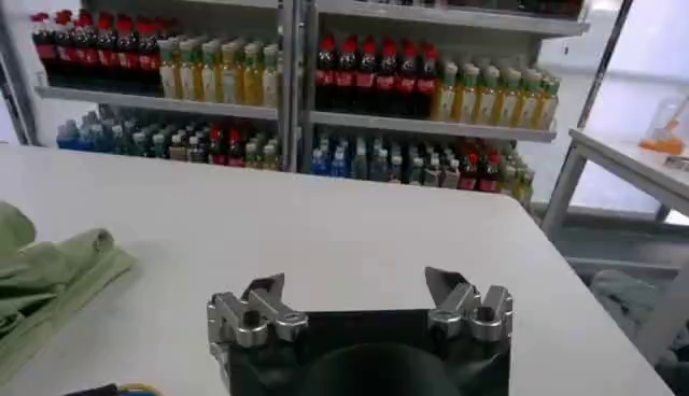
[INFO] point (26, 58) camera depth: 183 cm
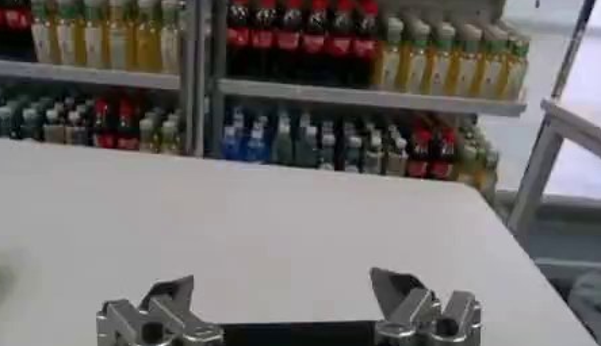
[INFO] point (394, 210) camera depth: 55 cm
